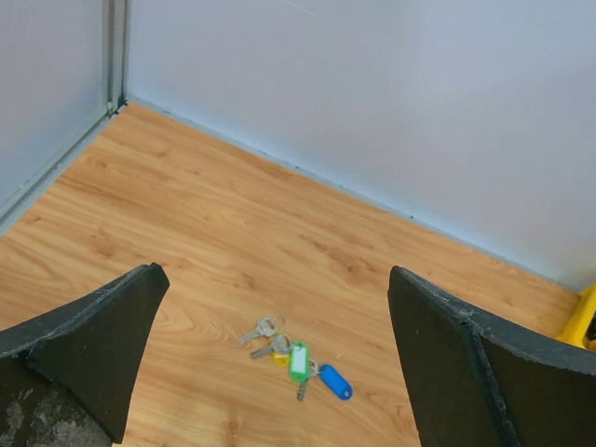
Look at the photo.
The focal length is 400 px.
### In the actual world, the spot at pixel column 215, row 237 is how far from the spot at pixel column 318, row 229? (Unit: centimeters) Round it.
17 centimeters

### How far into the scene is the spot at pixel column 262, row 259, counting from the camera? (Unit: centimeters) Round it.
55 centimeters

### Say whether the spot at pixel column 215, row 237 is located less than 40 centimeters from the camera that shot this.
no

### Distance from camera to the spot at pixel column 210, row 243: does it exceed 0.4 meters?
yes

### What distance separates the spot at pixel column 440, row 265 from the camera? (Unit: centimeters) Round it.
67 centimeters

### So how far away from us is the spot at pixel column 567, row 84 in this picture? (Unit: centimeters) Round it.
55 centimeters

